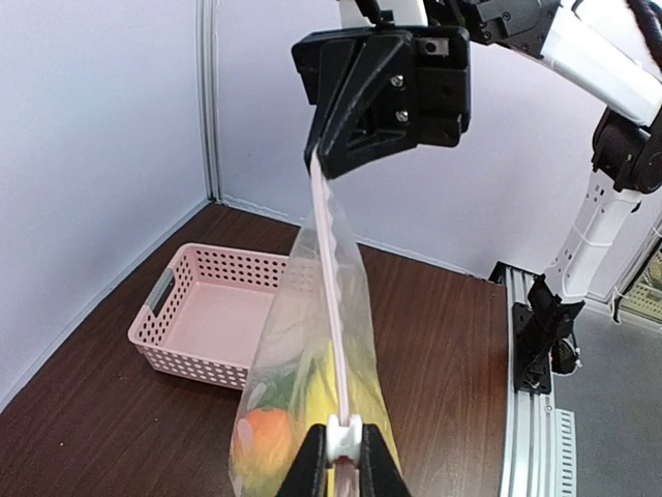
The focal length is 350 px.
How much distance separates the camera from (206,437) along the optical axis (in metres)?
0.386

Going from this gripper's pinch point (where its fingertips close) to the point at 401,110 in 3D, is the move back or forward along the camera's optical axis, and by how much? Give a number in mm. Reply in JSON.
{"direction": "forward", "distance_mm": 76}

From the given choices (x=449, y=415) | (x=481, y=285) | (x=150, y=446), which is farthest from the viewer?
(x=481, y=285)

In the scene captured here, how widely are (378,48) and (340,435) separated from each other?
6.38 inches

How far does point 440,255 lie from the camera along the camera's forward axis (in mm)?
750

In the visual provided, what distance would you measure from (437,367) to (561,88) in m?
0.523

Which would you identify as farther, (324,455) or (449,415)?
(449,415)

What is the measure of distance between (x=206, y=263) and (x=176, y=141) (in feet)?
0.982

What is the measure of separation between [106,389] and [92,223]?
0.286 m

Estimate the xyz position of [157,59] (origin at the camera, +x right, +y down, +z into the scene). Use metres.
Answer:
(-0.343, -0.376, 0.521)

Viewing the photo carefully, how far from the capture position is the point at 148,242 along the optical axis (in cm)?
66.2

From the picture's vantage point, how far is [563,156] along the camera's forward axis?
0.542 m

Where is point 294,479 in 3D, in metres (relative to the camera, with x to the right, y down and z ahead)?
(-0.010, 0.048, 0.065)

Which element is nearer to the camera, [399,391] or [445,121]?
[445,121]

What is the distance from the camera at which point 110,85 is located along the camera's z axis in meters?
0.444

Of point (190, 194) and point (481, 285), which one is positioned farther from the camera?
point (190, 194)

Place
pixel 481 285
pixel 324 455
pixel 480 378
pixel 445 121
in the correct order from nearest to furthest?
pixel 324 455
pixel 445 121
pixel 480 378
pixel 481 285

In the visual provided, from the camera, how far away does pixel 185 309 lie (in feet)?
1.763

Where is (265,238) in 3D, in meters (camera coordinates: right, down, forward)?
(-0.155, -0.043, 0.712)

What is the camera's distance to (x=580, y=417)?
1.424ft

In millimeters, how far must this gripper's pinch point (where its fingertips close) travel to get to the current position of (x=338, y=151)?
111

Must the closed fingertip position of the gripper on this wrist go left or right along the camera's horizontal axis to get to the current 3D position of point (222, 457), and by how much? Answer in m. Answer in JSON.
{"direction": "left", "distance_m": 0.147}

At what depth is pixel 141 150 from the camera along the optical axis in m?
0.568

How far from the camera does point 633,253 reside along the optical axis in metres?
0.572

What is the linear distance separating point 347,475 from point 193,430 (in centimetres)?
40.1

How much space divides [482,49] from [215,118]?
0.577 meters

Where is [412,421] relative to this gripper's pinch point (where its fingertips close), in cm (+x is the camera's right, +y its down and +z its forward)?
(9.8, 16.9, 34.1)
